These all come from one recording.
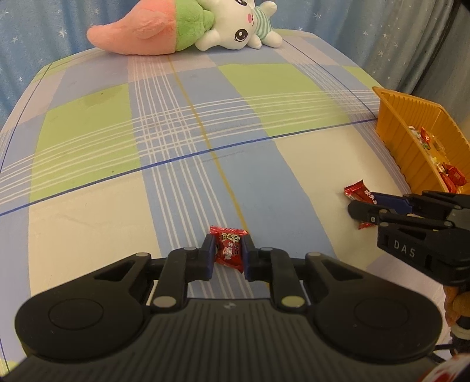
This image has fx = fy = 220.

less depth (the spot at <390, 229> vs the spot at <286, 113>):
the spot at <390, 229>
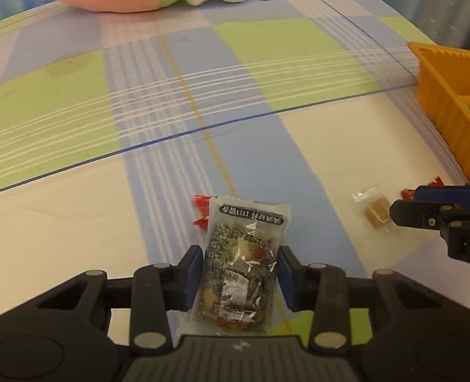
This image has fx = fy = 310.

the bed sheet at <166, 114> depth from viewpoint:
0.277 m
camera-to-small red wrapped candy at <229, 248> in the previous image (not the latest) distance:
0.146 m
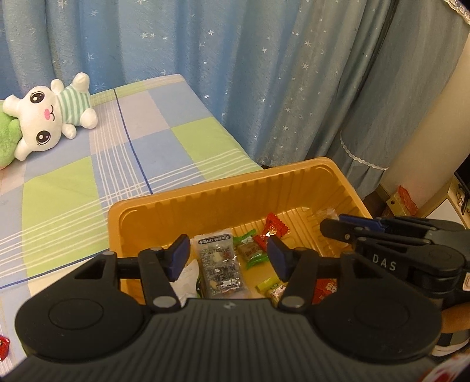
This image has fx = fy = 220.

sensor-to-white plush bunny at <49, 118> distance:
0.269 m
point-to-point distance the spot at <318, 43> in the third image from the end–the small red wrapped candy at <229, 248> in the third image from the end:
0.593 m
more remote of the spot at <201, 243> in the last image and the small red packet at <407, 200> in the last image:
the small red packet at <407, 200> in the last image
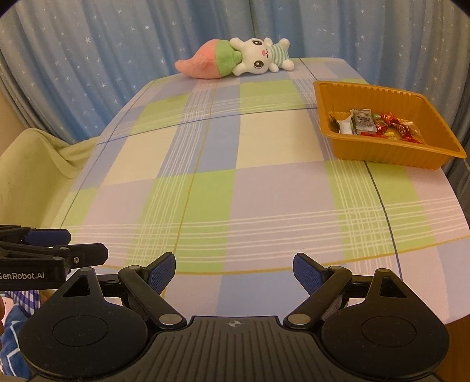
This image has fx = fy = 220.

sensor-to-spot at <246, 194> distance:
0.319 m
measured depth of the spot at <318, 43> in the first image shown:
0.471 m
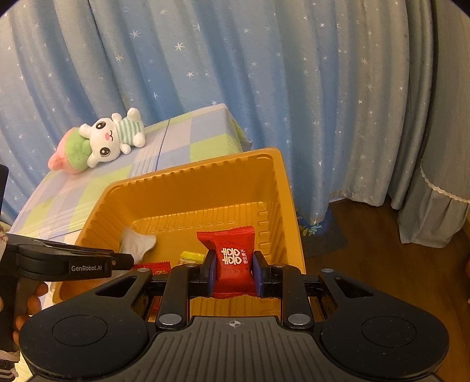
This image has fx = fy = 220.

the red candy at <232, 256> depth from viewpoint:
0.133 m
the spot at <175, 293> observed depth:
0.071 m
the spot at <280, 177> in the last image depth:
0.223 m
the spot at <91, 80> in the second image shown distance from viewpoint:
0.300 m
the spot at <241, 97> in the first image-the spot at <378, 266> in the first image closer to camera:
the spot at <378, 266> in the first image
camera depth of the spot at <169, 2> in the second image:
0.367 m
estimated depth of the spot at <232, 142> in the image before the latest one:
0.402 m
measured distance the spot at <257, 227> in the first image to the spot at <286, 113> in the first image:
0.166 m
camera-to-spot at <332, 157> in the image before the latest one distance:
0.332 m
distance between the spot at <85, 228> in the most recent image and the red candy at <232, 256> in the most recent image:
0.235 m
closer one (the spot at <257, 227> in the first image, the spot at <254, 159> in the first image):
the spot at <257, 227> in the first image
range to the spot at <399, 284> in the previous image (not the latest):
0.065 m
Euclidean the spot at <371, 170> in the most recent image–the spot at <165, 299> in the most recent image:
1.192 m
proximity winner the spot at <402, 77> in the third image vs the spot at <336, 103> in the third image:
the spot at <402, 77> in the third image
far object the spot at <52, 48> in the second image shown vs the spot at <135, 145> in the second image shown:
the spot at <52, 48> in the second image shown
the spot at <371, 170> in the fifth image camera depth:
0.977 m
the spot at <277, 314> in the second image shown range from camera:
0.191 m
